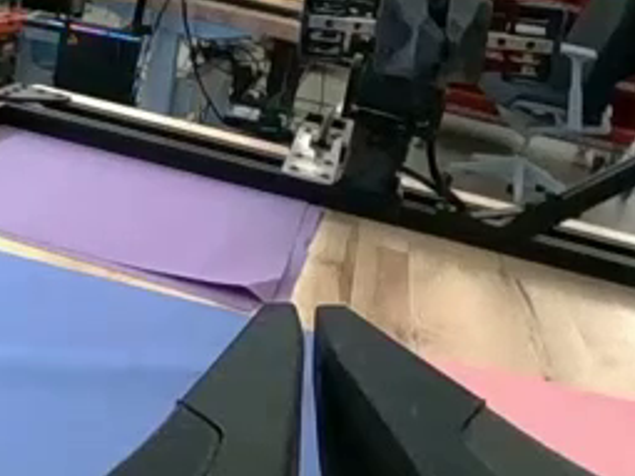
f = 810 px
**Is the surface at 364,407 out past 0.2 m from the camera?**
no

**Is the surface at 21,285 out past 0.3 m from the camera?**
yes

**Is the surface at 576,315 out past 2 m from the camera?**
no

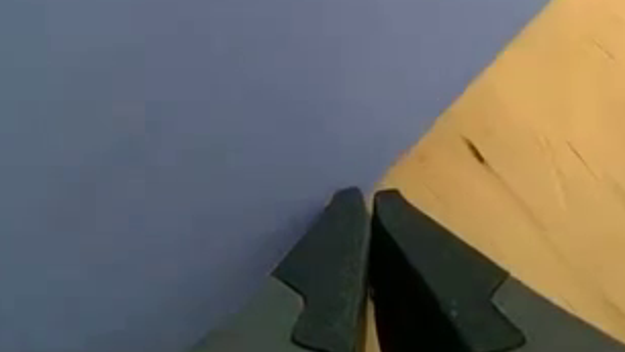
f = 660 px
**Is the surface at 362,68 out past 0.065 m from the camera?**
yes

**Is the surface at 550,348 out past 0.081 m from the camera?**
no

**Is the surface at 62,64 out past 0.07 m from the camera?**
yes

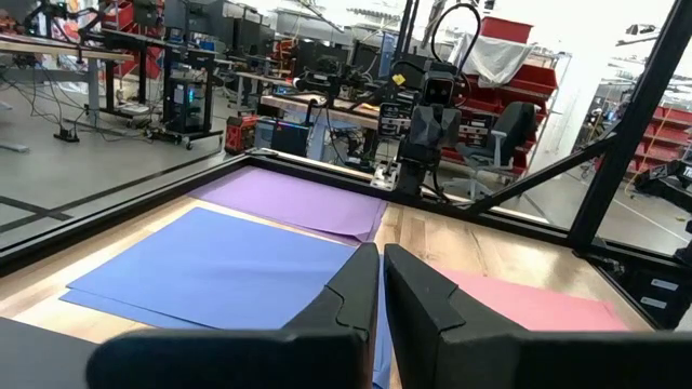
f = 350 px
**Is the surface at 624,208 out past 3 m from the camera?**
yes

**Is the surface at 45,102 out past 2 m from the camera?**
yes

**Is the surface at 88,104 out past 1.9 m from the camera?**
yes

